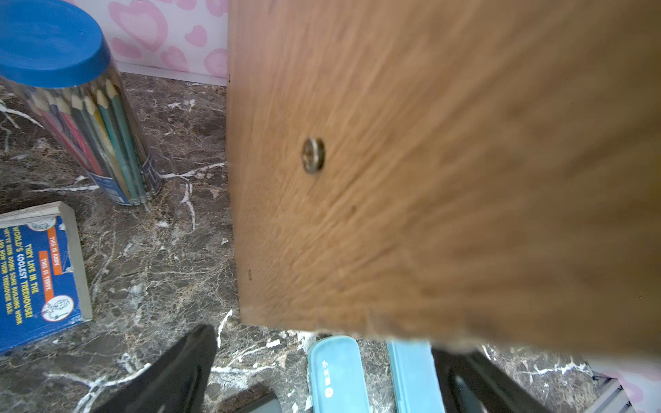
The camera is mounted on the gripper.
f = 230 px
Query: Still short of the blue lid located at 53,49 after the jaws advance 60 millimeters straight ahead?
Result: yes
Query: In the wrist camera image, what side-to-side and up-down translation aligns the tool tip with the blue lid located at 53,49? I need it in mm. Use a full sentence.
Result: In its own frame, the gripper should go toward the blue lid located at 53,49 by 180 millimeters left and 106 millimeters up.
